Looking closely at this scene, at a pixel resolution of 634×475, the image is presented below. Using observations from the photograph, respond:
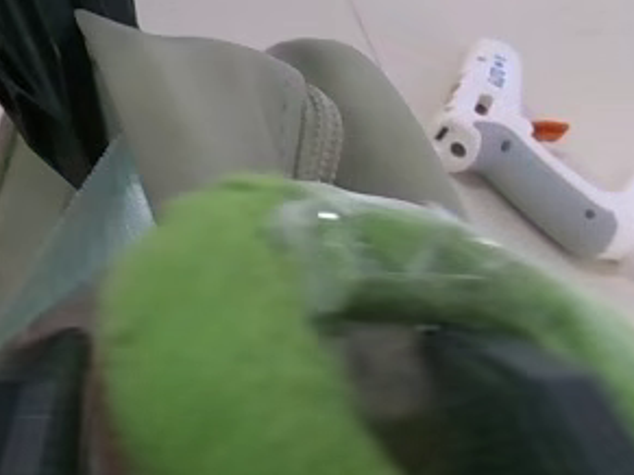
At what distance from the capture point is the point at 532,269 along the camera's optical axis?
4.47 inches

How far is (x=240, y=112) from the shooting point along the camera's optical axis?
134 mm

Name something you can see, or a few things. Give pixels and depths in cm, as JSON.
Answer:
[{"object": "green plush keychain", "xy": [312, 423], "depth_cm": 8.0}]

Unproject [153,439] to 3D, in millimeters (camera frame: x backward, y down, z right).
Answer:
(-77, 19, -15)

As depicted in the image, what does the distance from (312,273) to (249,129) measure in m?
0.047

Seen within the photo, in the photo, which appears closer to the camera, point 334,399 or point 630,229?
point 334,399

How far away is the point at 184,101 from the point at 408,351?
0.178 ft

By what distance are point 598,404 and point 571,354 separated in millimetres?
17

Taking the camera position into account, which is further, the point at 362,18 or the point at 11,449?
the point at 362,18

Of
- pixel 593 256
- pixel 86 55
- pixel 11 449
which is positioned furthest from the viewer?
pixel 593 256

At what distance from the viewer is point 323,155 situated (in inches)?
5.61

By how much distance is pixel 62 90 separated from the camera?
0.144m

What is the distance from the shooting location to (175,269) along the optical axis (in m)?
0.086

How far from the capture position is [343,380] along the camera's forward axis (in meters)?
0.086

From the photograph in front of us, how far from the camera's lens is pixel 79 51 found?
0.146 meters

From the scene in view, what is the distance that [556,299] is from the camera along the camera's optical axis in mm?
111

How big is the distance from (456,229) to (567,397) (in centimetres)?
2.8

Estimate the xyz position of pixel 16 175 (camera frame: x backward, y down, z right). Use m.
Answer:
(-0.165, -0.013, -0.059)
